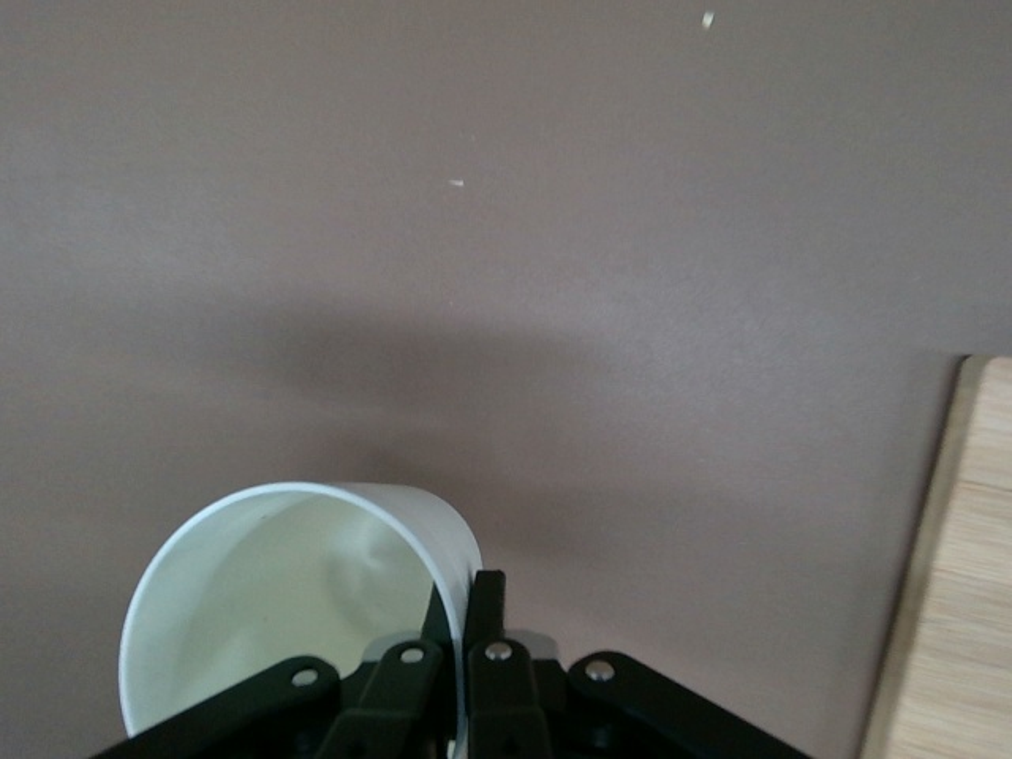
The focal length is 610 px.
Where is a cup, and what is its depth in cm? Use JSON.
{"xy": [286, 570], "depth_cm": 19.4}
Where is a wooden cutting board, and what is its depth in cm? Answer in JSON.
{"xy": [943, 702], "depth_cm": 25.1}
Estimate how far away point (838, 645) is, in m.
0.267
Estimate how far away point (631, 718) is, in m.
0.097
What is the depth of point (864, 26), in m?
0.253
